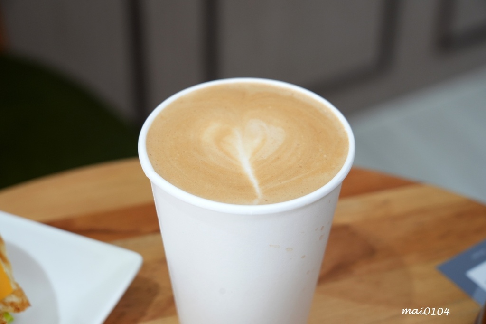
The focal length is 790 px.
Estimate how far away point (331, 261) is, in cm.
43.7
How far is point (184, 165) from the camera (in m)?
0.34
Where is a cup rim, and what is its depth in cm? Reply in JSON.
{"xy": [244, 207], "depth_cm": 31.8}
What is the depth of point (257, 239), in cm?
33.2
